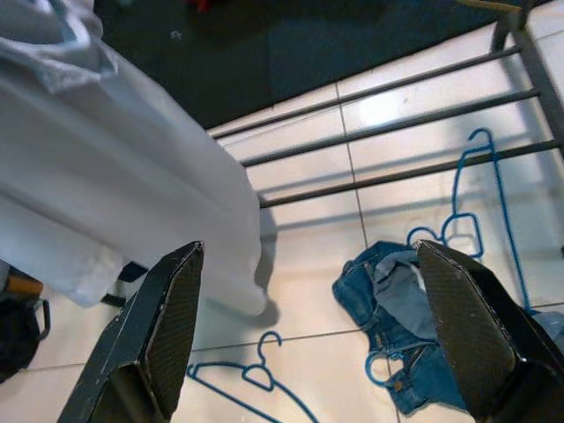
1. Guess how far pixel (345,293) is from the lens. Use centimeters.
68.6
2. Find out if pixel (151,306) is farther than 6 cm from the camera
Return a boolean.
true
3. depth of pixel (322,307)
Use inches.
28.6
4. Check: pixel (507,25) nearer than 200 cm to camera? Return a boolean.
true
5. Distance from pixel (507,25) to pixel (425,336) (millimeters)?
645
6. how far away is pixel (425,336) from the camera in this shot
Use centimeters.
58.9
